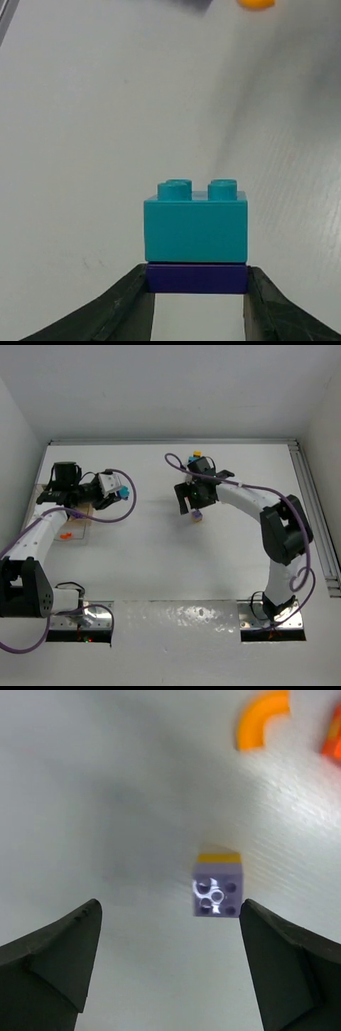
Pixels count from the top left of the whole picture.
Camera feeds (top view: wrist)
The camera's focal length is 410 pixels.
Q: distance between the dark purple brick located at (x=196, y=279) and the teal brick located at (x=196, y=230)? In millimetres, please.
16 mm
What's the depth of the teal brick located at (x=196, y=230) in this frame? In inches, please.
4.9 in
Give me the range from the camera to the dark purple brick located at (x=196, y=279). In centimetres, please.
12.7 cm
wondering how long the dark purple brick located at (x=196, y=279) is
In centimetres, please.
3.1 cm
